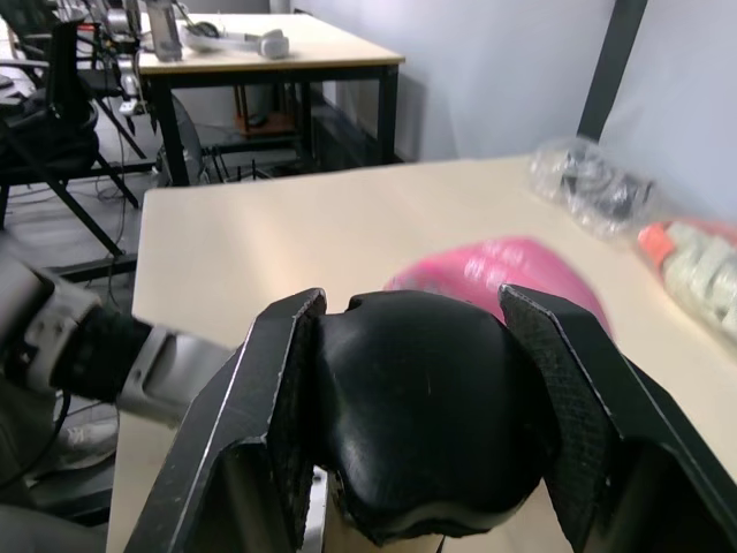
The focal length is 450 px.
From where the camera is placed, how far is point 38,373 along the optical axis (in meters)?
0.267

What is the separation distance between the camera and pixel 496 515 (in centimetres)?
6.5

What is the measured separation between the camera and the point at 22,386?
0.273 meters

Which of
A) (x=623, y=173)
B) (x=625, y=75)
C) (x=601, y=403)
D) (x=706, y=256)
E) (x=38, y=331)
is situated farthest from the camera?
(x=625, y=75)

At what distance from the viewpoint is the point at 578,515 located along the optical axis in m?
0.065

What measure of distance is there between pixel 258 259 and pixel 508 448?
1.778 feet

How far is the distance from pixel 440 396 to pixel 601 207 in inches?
26.50

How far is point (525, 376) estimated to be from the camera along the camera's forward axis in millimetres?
75

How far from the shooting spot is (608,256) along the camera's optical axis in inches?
23.53

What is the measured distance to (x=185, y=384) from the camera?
11.68 inches

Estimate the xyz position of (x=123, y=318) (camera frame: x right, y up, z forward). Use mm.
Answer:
(-160, -31, 294)

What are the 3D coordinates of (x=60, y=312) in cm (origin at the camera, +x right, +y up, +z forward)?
(-18.7, -2.5, 27.3)

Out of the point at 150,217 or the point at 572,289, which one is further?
the point at 150,217

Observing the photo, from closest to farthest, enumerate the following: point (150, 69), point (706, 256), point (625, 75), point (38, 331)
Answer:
point (38, 331) < point (706, 256) < point (625, 75) < point (150, 69)

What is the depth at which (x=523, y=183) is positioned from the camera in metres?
0.788

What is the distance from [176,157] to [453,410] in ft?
5.209

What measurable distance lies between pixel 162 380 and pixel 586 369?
11.25 inches

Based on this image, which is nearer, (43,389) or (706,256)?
(43,389)

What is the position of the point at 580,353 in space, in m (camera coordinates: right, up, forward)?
(0.031, -0.012, 0.067)

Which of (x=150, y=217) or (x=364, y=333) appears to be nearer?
(x=364, y=333)

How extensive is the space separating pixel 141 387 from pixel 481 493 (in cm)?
27.3

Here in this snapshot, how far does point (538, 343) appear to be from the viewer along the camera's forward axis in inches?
3.10
